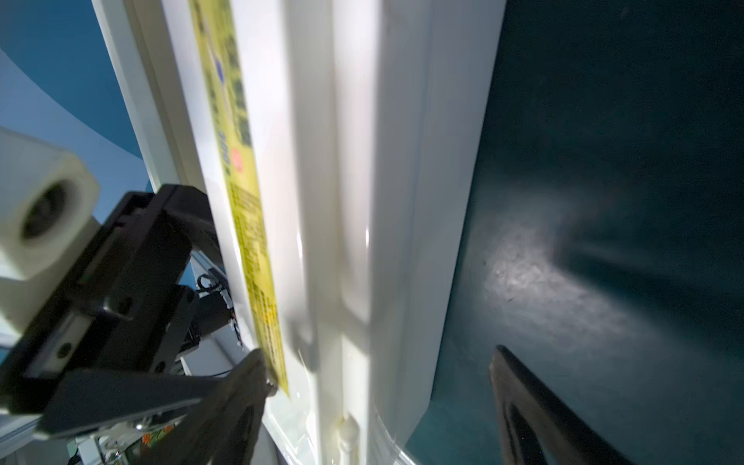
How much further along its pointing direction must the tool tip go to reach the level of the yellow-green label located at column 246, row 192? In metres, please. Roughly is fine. 0.02 metres
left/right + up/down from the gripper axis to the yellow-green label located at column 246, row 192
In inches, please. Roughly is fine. left: 2 inches, then up: 2 inches
